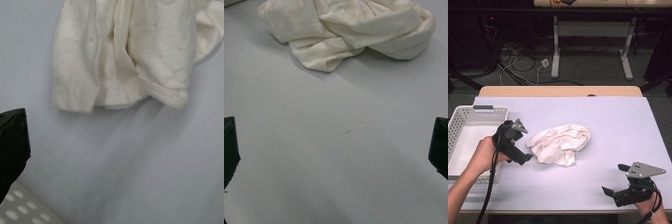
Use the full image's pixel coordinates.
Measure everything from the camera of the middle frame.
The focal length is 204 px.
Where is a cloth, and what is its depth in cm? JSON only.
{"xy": [352, 28], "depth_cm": 21.9}
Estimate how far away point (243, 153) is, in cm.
17.5
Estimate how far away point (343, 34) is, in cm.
23.5
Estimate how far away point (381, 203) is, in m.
0.145
